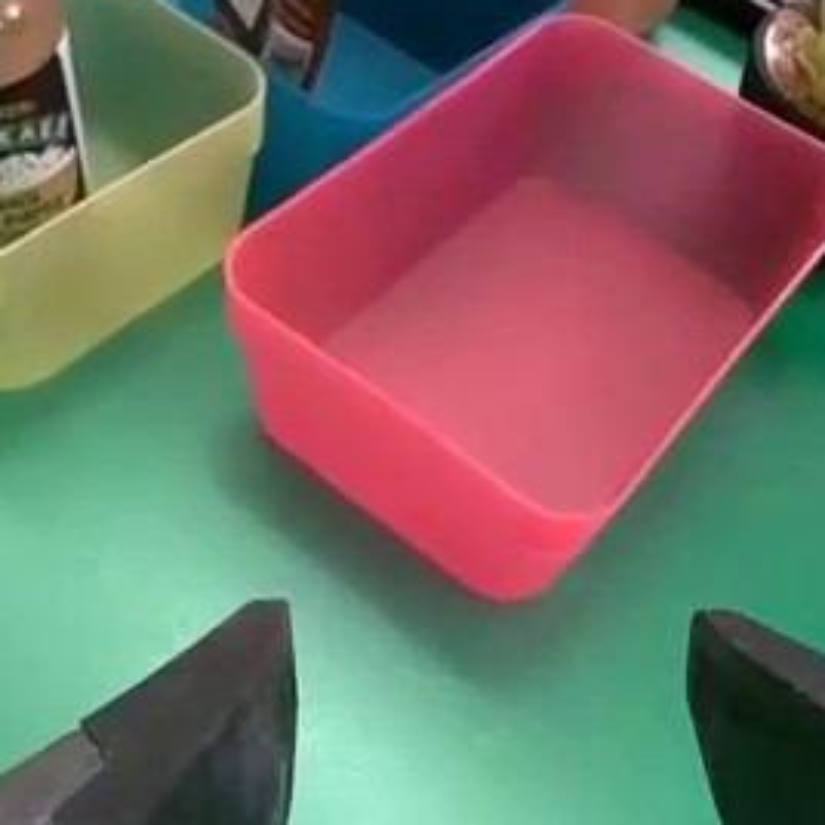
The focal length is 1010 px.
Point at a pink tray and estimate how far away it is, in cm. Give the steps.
Location: (534, 346)
Endpoints: (365, 145), (697, 410)
Span in the image = sqrt((697 - 365)^2 + (410 - 145)^2) = 425 px
Real span ≈ 14.3 cm
Distance from the camera = focal length * real span / span in the image = 1010 * 14.3 / 425 = 34.0 cm
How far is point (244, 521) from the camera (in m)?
0.303
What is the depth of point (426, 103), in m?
0.315
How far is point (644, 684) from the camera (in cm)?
29.3
